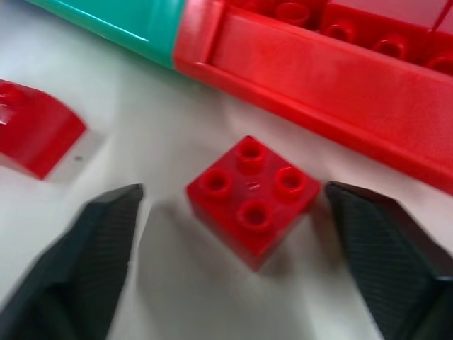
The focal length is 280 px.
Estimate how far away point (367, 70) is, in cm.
7.4
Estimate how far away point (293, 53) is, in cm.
7.9
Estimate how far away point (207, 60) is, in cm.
9.0
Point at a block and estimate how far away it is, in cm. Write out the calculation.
Location: (252, 199)
Edges: (212, 164), (289, 229)
Span in the image = √((289 − 212)² + (229 − 164)²) = 101 px
True span ≈ 3.2 cm
Distance from the camera = focal length × true span / span in the image = 280 × 3.2 / 101 = 8.9 cm
